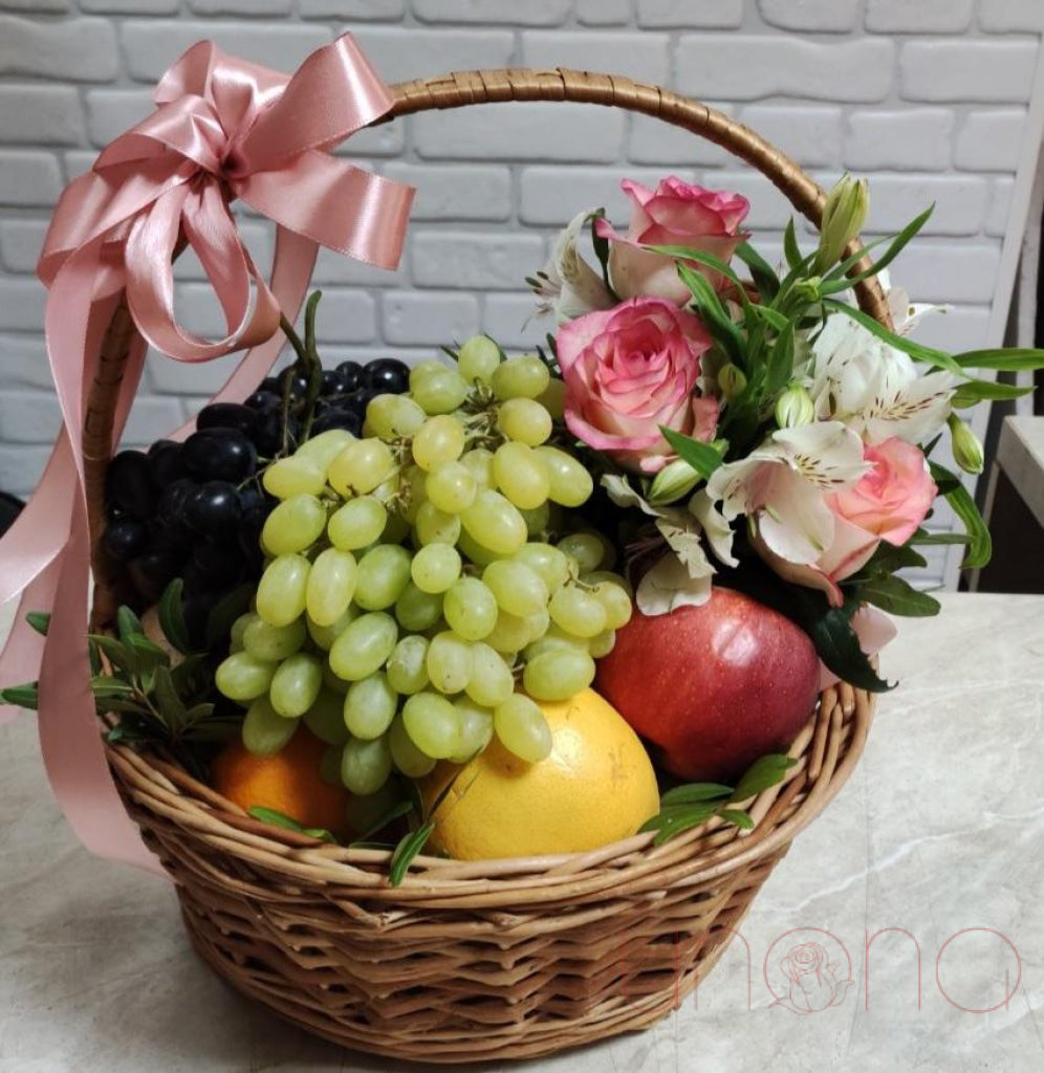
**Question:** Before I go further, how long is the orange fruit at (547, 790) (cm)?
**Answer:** 8.5 centimetres

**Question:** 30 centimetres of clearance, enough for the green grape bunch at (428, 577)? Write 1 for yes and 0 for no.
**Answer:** 1

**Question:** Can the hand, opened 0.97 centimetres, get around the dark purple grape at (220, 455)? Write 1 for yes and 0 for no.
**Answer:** 0

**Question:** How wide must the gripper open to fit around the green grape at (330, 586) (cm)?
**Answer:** 1.8 centimetres

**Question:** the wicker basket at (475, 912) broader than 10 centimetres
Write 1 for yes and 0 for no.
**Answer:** 1

